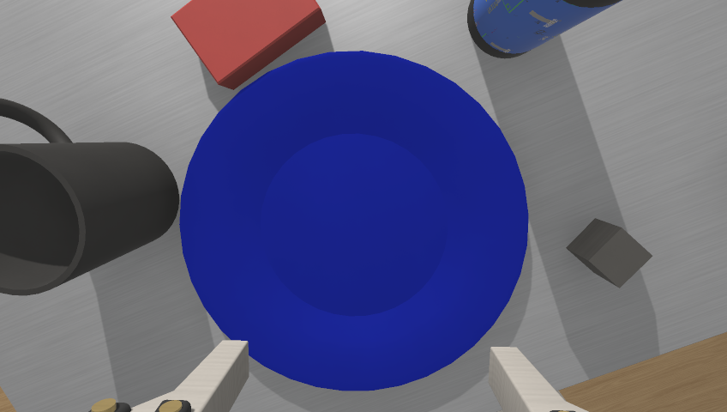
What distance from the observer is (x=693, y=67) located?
0.792 feet

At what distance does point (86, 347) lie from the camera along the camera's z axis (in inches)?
11.20

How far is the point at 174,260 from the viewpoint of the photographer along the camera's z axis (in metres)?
0.271

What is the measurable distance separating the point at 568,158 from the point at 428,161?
9.5 centimetres

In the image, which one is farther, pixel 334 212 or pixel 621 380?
pixel 621 380

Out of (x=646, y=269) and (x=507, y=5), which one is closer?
(x=507, y=5)

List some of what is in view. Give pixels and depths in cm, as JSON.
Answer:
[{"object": "mug", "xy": [102, 193], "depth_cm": 19.0}, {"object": "block", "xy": [609, 251], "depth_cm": 23.5}, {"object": "plate", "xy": [354, 221], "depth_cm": 25.9}]

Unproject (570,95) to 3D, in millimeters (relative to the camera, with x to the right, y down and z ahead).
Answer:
(135, -72, 246)

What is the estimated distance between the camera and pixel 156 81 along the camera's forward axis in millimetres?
249

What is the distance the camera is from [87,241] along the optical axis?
0.586ft

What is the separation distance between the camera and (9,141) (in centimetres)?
25.8

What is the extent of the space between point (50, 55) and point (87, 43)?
2.7cm

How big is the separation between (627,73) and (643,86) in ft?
0.044

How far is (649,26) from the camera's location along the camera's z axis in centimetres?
23.7

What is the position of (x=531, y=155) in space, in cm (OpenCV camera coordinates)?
(11.3, -3.4, 25.3)

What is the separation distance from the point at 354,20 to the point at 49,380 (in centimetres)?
35.0

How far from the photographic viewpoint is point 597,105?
0.247m
